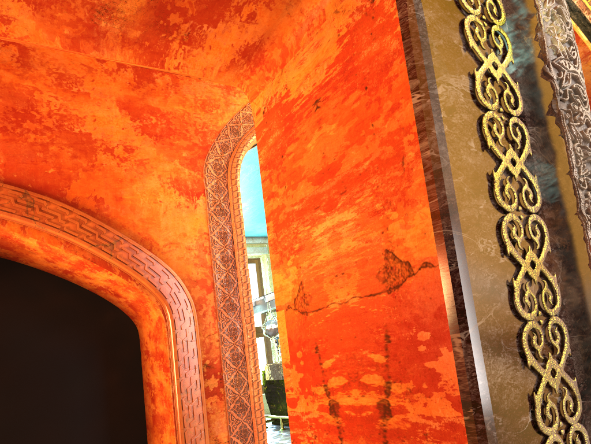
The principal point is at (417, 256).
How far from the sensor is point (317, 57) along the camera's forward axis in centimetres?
186

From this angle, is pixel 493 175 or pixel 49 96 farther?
pixel 49 96

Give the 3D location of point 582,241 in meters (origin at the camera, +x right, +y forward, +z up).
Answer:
(0.62, 1.83, 0.06)

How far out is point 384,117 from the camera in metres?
1.57

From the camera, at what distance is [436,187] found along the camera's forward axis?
1409mm

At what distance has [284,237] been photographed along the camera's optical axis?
2098 mm

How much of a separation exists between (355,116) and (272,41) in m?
0.63

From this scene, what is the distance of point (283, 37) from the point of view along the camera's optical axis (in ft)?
6.46

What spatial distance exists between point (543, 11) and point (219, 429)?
12.0 feet

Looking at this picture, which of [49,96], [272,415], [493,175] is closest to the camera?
[493,175]

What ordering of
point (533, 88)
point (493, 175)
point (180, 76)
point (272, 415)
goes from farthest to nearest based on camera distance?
point (272, 415), point (180, 76), point (533, 88), point (493, 175)

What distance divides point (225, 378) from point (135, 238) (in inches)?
51.6

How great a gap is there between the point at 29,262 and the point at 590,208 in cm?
426

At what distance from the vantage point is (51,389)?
3.91 metres

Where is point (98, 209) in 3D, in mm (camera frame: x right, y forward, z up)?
(-2353, 3662, 355)

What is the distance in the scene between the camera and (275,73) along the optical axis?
2101mm

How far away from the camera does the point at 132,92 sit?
3.99 m

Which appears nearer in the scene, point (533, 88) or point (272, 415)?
point (533, 88)

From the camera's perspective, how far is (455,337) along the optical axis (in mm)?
1360

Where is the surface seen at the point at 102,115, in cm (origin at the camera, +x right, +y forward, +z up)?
(-243, 380, 109)

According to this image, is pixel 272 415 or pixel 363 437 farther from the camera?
pixel 272 415

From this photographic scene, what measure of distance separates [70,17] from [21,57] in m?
2.56

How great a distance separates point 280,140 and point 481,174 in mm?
1004
